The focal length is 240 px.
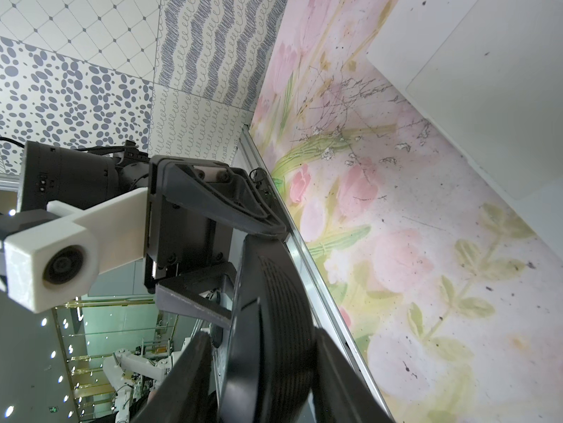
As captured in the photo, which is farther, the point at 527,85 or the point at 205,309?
the point at 527,85

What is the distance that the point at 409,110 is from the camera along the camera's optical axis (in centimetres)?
25.5

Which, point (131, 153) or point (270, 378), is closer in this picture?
point (270, 378)

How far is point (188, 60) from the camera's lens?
55.0cm

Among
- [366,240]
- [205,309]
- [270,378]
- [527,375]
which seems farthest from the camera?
[366,240]

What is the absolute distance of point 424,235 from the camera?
0.234m

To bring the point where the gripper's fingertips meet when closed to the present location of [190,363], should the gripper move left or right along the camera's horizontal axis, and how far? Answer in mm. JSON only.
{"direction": "left", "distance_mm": 19}

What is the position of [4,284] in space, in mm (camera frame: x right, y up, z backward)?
(-131, -32, -98)

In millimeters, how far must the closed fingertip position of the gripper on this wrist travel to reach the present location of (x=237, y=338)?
12

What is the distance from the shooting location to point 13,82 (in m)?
0.451

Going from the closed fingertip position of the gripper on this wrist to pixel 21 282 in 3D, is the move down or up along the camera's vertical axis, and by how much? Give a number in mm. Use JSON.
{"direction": "up", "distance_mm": 19}

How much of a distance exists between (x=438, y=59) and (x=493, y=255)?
0.529ft

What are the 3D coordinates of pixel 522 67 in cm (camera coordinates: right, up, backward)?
(16.3, 9.2, -17.8)

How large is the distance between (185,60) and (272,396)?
2.165ft

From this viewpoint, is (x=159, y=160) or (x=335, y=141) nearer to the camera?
(x=159, y=160)

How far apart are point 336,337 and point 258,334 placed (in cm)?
27.5

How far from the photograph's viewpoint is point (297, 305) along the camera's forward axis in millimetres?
88

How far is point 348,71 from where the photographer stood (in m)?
0.336

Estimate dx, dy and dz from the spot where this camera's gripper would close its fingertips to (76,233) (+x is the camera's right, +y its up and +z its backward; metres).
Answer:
(-0.092, 0.039, -0.012)

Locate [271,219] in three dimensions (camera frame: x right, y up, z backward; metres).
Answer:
(-0.007, -0.004, -0.145)

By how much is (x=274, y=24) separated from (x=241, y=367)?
2.254 feet

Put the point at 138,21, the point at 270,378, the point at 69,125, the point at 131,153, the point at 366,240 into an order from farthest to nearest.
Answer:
the point at 69,125 > the point at 138,21 > the point at 366,240 > the point at 131,153 > the point at 270,378

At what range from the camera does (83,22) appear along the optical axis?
1.437ft

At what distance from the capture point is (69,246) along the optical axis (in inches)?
4.20

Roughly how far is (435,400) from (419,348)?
0.037 meters

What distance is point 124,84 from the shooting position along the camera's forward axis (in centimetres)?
53.0
